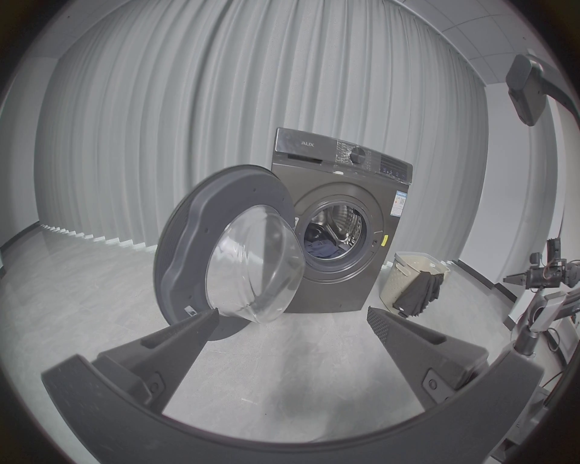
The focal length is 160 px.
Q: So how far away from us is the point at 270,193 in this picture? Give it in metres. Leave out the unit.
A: 0.366
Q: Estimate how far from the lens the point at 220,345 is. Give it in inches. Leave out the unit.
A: 21.7
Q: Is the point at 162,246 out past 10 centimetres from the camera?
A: Yes
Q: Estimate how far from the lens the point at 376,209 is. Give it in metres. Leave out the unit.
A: 0.605
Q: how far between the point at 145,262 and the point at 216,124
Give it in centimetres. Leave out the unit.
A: 111.8
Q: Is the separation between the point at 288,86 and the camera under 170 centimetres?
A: Yes
